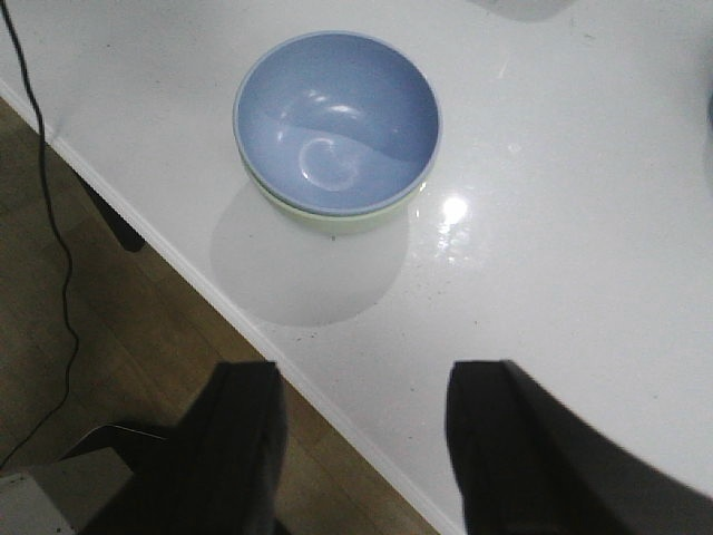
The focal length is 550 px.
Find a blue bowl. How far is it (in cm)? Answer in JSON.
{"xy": [338, 125], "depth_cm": 41.6}
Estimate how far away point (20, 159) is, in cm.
133.1
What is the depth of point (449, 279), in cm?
38.7
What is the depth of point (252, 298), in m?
0.377
